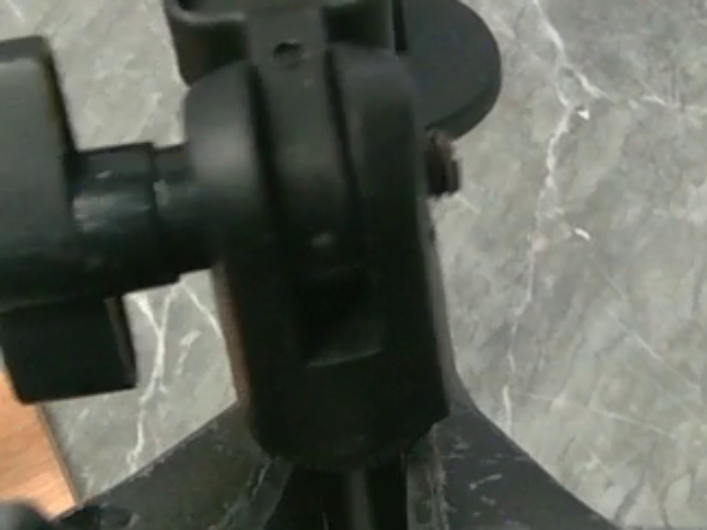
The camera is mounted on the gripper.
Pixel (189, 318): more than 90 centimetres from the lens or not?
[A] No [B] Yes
A
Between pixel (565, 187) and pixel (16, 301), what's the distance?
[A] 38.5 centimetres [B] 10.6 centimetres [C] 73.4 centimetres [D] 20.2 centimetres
A
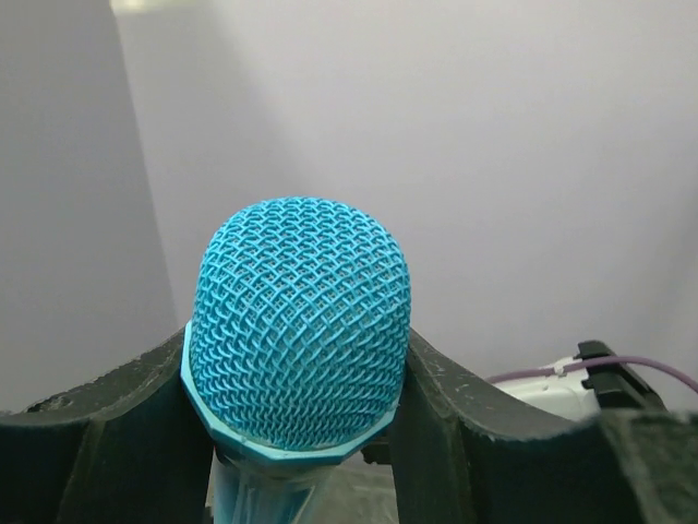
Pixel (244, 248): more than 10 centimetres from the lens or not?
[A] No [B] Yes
A
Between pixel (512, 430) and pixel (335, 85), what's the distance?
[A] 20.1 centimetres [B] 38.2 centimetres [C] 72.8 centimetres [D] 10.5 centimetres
C
